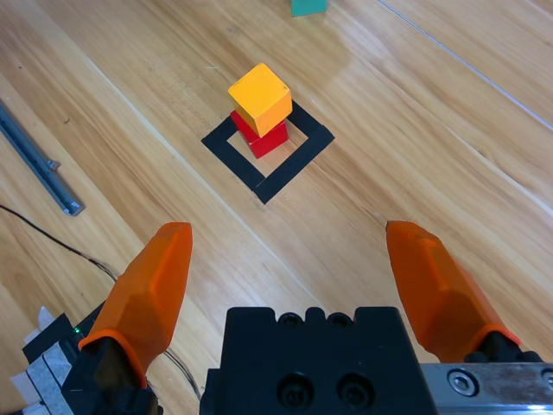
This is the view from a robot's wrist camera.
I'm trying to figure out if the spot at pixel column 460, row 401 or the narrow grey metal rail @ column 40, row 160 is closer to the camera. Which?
spot at pixel column 460, row 401

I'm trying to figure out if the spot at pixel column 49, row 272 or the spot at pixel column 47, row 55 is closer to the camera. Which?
spot at pixel column 49, row 272

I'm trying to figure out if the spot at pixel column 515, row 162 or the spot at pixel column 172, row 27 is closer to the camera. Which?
spot at pixel column 515, row 162

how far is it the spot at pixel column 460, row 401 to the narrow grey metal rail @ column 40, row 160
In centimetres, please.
43.6

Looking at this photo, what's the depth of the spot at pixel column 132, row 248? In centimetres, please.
35.4

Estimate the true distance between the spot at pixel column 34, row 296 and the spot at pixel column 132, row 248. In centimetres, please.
11.9

